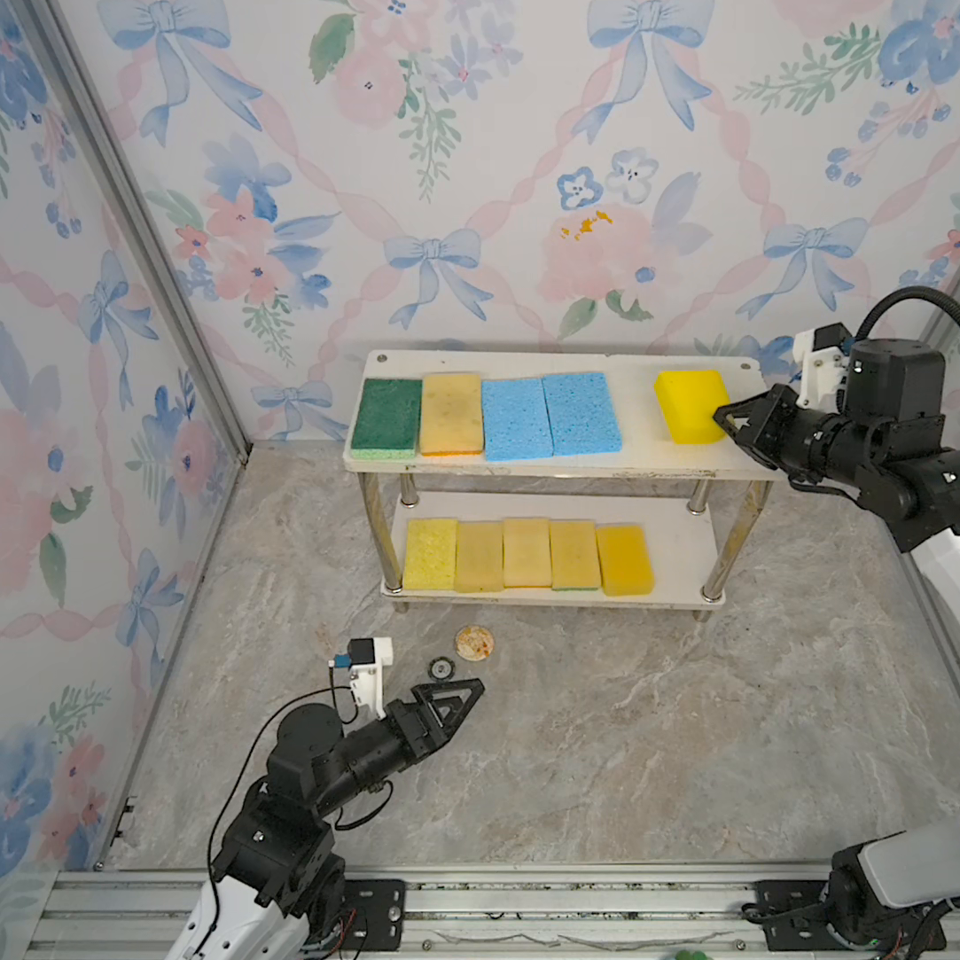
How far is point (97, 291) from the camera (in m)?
0.858
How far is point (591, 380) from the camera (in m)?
0.795
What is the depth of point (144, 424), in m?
0.969
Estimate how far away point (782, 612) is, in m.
1.016
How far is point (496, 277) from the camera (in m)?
1.016
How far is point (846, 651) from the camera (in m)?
0.974
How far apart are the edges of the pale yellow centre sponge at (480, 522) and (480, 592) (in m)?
0.111
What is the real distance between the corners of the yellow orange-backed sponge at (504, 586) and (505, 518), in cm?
11.1
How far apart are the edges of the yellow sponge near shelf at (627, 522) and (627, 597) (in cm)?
11.6
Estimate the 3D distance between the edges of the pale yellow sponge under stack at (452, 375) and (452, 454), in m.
0.111
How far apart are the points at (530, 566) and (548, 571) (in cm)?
2.7
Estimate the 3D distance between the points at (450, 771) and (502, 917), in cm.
17.7
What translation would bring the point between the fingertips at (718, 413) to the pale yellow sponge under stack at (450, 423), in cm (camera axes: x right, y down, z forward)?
-29.4, 0.8, 2.2
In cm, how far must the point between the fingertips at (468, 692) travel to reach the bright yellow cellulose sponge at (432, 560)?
26.9
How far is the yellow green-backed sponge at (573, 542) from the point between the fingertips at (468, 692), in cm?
31.6
